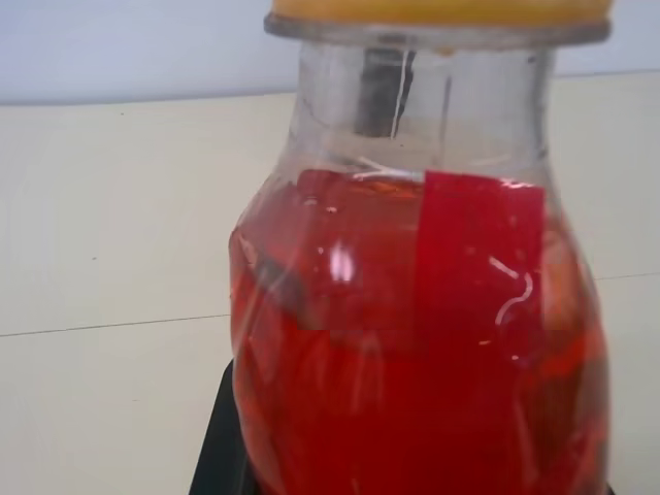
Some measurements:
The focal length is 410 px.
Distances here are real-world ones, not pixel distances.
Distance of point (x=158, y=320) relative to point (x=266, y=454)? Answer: Around 14.3 centimetres, point to point.
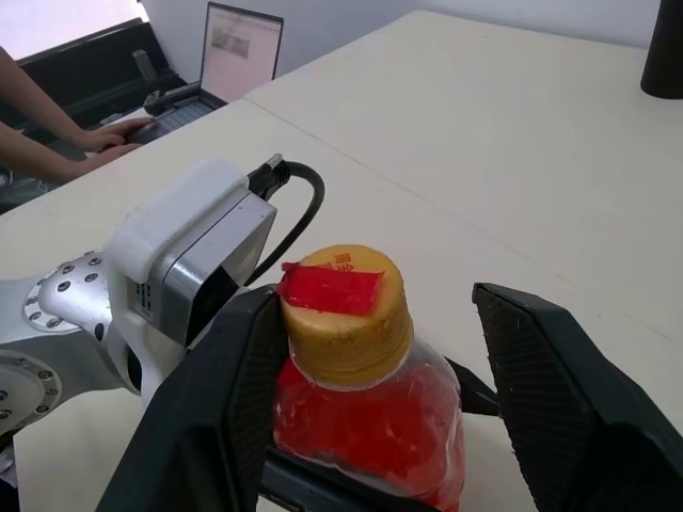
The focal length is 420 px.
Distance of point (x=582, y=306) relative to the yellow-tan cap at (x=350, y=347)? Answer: Around 25.4 centimetres, point to point.
